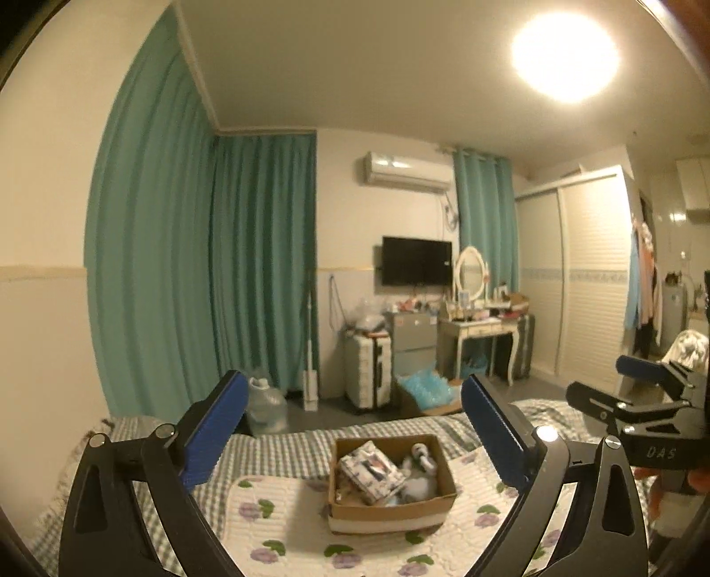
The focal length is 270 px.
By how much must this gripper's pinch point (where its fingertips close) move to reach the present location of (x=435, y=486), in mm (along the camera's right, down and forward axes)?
(157, 321, 283)

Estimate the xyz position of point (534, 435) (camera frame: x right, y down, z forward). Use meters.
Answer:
(0.057, 0.043, 0.064)

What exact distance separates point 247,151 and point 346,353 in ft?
6.579

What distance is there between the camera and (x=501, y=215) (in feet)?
8.553

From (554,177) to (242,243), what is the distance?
11.665ft

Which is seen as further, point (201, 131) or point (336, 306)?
point (336, 306)

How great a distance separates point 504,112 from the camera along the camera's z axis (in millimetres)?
1622

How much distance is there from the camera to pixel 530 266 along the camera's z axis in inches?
99.71

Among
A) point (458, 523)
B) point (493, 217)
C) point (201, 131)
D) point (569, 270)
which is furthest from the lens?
point (493, 217)

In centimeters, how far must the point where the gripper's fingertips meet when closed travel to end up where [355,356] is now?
196.1

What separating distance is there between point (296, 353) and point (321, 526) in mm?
1984

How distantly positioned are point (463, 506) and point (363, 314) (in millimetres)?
1801

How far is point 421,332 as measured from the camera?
2.096 metres

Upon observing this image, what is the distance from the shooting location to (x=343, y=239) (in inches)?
91.15

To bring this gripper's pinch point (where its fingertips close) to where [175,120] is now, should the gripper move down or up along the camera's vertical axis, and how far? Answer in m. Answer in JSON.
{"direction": "up", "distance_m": 1.030}

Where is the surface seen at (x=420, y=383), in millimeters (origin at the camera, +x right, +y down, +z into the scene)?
(464, 579, 1776)

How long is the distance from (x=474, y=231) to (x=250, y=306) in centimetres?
225.5

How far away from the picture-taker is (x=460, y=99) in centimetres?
159.1

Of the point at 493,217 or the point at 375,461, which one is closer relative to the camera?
the point at 375,461

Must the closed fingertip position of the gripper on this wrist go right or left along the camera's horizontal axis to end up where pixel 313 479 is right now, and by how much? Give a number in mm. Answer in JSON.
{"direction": "left", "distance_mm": 84}

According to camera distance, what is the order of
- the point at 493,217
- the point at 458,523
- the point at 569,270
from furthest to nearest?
the point at 493,217 > the point at 569,270 > the point at 458,523

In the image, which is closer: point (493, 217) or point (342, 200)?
point (342, 200)

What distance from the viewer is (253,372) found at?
7.173 ft

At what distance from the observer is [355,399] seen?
82.22 inches

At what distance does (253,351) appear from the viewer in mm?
2212

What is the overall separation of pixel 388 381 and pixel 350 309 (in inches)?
27.17

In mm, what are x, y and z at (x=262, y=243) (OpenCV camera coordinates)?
(-761, -465, 2197)
